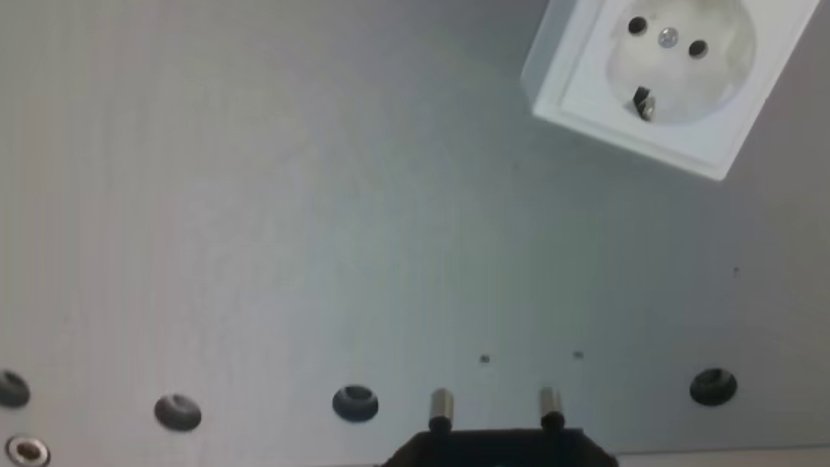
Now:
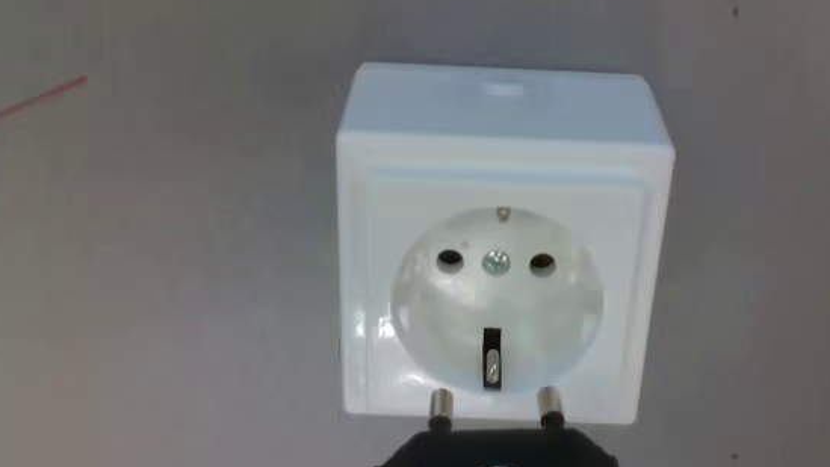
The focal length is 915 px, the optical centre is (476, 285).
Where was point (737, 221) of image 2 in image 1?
[808, 81]
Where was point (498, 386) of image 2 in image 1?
[649, 121]
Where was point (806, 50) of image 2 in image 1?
out of view
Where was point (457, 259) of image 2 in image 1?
[641, 28]
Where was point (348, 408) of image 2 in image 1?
[536, 112]
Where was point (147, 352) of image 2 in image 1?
[346, 56]
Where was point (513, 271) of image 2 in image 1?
[676, 48]
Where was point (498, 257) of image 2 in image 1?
[669, 35]
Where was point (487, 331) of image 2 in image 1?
[640, 89]
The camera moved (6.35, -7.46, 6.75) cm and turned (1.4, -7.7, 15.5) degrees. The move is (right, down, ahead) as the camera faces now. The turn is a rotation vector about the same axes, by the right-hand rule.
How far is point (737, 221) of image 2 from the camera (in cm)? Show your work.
Match in image 1: (808, 81)
Lens distortion: small
With the camera's turn undone = (808, 81) rotated by (-1.4, 7.7, -15.5) degrees = (882, -9)
Parallax in y = -9 − 221 = -230 px
Pixels from centre = -9 − 285 = -294 px
Depth = (focal length × move down − pixels from centre × move ahead) ÷ parallax = (915 × (-7.46) − (-294) × 6.75) ÷ (-230) = (-6825.9 − (-1984.5)) ÷ (-230) = -4841.4 ÷ (-230) = 21.0 cm
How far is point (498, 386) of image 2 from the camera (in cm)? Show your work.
Match in image 1: (649, 121)
Lens distortion: small
With the camera's turn undone = (649, 121) rotated by (-1.4, 7.7, -15.5) degrees = (728, 81)
Parallax in y = 81 − 386 = -305 px
Pixels from centre = 81 − 285 = -204 px
Depth = (focal length × move down − pixels from centre × move ahead) ÷ parallax = (915 × (-7.46) − (-204) × 6.75) ÷ (-305) = (-6825.9 − (-1377)) ÷ (-305) = -5448.9 ÷ (-305) = 17.9 cm
